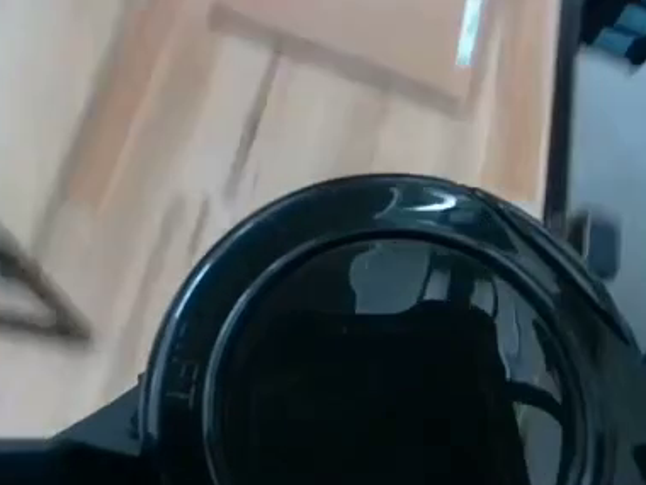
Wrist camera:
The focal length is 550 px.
Quick one: depth of pixel <133, 450>?
[A] 3.3 cm
[B] 5.8 cm
[B]
Quick one: depth of pixel <12, 196>?
[A] 20.0 cm
[B] 34.9 cm
[B]
Quick one: depth of pixel <99, 131>?
[A] 37.8 cm
[B] 66.1 cm
[A]
Quick one: depth of pixel <515, 77>?
[A] 81.9 cm
[B] 28.2 cm
[C] 48.1 cm
[C]
Quick one: depth of pixel <34, 249>?
[A] 34.2 cm
[B] 8.9 cm
[C] 67.0 cm
[D] 17.5 cm
[A]
Quick one: depth of pixel <267, 51>?
[A] 68.1 cm
[B] 43.1 cm
[B]
